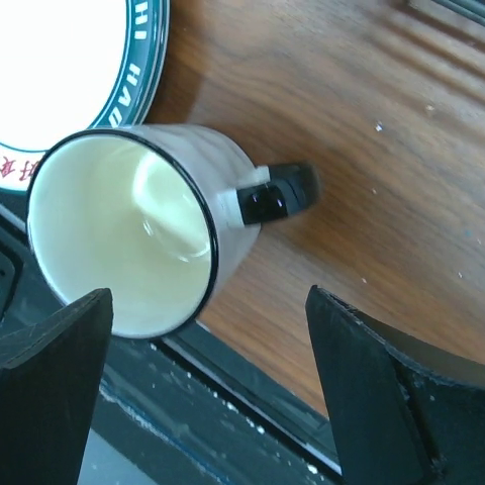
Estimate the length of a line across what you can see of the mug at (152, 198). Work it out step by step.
Real size ~ 7.7 cm
Edge pixels: (86, 130), (228, 277)
Size in pixels = sqrt((228 - 86)**2 + (277 - 130)**2) = 204 px
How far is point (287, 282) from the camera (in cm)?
22.9
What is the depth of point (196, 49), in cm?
20.7
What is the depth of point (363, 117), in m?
0.188
